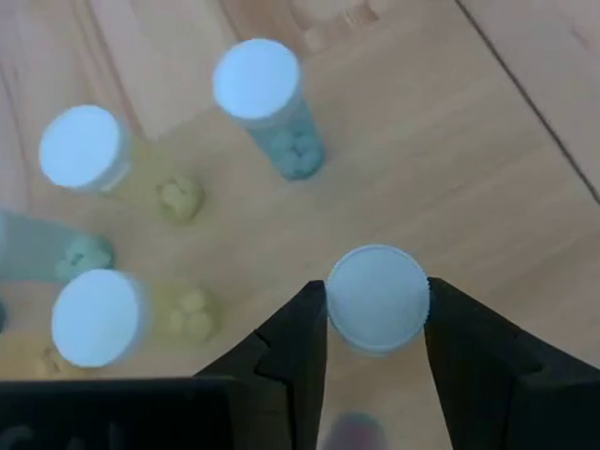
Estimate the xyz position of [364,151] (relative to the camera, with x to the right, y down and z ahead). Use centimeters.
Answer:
(2.8, -3.2, 17.4)

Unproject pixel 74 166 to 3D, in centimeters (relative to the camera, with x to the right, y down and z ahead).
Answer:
(-6.7, -1.7, 12.6)

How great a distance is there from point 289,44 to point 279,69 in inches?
5.54

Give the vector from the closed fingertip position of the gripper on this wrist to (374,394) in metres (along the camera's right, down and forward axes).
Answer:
(0.009, 0.045, 0.045)

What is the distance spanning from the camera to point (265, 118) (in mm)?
118

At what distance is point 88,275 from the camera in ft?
0.388

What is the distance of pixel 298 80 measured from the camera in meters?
0.117

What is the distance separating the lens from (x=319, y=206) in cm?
17.3

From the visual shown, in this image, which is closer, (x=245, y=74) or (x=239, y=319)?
(x=245, y=74)

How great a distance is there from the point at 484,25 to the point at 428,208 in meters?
0.133

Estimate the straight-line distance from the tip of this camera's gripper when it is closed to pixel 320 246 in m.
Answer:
0.063

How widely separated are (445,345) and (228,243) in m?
0.116

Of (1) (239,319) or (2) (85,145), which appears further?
(1) (239,319)

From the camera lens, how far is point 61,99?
0.886 ft

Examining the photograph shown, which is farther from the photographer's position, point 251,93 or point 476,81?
point 476,81

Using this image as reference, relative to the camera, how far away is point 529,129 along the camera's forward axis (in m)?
0.161

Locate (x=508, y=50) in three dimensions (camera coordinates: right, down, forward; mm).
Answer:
(116, -97, 216)

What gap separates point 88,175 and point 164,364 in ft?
0.288

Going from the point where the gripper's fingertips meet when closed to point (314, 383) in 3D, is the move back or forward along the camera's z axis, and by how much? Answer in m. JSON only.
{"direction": "back", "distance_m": 0.028}

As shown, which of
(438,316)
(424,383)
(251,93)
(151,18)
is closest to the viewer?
(438,316)

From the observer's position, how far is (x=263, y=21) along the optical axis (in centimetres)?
25.2

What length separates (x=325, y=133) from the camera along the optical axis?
17.9 centimetres

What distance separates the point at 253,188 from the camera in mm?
181

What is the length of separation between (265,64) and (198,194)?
7.8cm

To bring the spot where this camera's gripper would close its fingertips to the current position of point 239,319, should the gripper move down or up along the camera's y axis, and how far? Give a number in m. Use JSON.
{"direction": "down", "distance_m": 0.019}

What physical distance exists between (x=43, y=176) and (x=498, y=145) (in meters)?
0.259

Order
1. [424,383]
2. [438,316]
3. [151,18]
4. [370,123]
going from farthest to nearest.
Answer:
[151,18]
[370,123]
[424,383]
[438,316]
